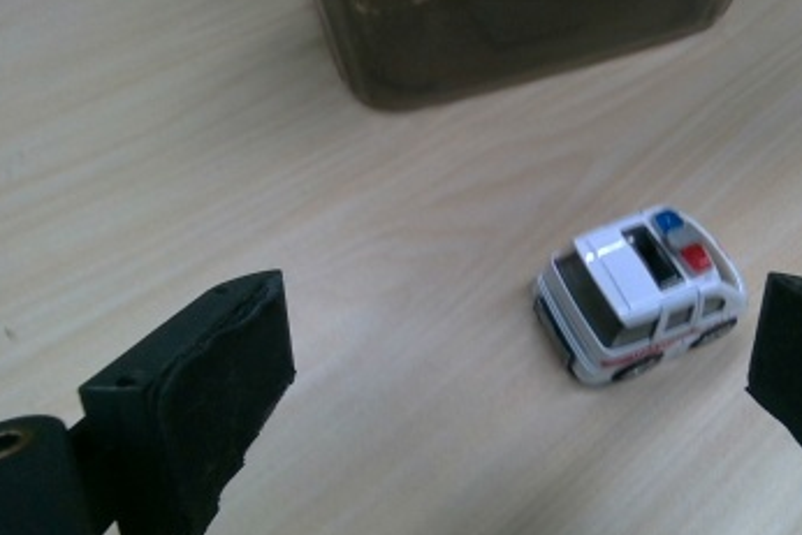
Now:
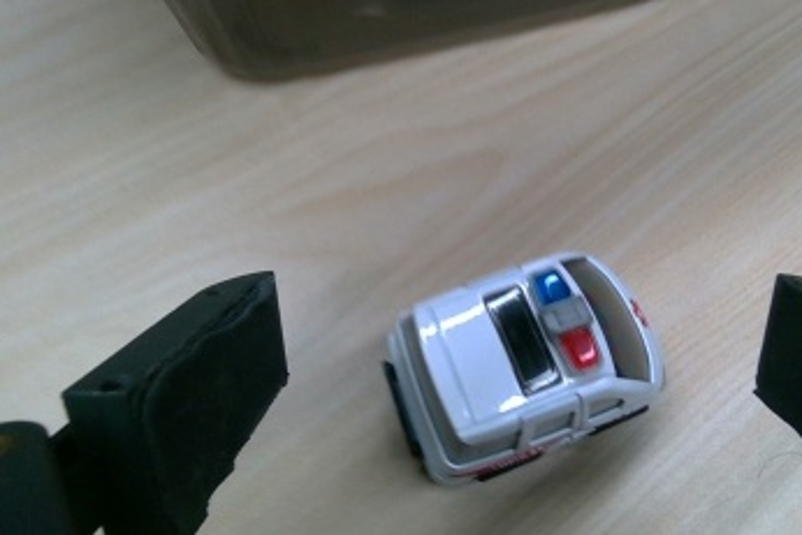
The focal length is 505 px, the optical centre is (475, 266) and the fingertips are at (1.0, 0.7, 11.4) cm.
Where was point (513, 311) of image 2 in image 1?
[644, 239]
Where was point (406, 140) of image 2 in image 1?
[515, 147]
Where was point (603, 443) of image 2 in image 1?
[698, 360]
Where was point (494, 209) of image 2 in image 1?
[590, 194]
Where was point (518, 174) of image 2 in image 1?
[605, 168]
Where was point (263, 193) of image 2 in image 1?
[412, 190]
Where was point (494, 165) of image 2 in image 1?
[586, 163]
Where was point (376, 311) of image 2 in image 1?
[515, 269]
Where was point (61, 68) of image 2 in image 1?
[242, 109]
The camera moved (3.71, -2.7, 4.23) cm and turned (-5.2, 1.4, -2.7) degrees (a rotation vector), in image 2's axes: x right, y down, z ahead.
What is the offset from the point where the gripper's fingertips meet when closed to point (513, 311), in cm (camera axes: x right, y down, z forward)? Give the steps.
Same point in image 1: (644, 239)
Lens distortion: small
With the camera's turn undone = (644, 239) rotated by (5.2, -1.4, 2.7) degrees = (634, 201)
Parallax in x = 634 - 513 = 121 px
Pixels from centre = 634 - 475 = 159 px
Depth = (focal length * move right - pixels from centre * move ahead) / parallax = (505 * 3.71 - 159 * 4.23) / 121 = (1873.55 - 672.57) / 121 = 1200.98 / 121 = 9.9 cm
Right of the camera = (x - centre x) * depth / focal length = (513 - 475) * 9.9 / 505 = 0.7 cm
Down from the camera = (y - centre y) * depth / focal length = (311 - 266) * 9.9 / 505 = 0.9 cm
Offset = (right, down, depth) - fingertips = (0.7, 0.9, 9.9) - (1.0, 0.7, 11.4) = (-0.3, 0.2, -1.5) cm
Between the fingers? yes
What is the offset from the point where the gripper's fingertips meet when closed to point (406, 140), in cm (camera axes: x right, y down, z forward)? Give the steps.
Same point in image 1: (515, 147)
Lens distortion: small
With the camera's turn undone = (515, 147) rotated by (5.2, -1.4, 2.7) degrees = (510, 100)
Parallax in x = 510 - 406 = 104 px
Pixels from centre = 510 - 475 = 35 px
Depth = (focal length * move right - pixels from centre * move ahead) / parallax = (505 * 3.71 - 35 * 4.23) / 104 = (1873.55 - 148.05) / 104 = 1725.5 / 104 = 16.6 cm
Right of the camera = (x - centre x) * depth / focal length = (406 - 475) * 16.6 / 505 = -2.3 cm
Down from the camera = (y - centre y) * depth / focal length = (140 - 266) * 16.6 / 505 = -4.1 cm
Offset = (right, down, depth) - fingertips = (-2.3, -4.1, 16.6) - (1.0, 0.7, 11.4) = (-3.3, -4.8, 5.2) cm
Between the fingers? no
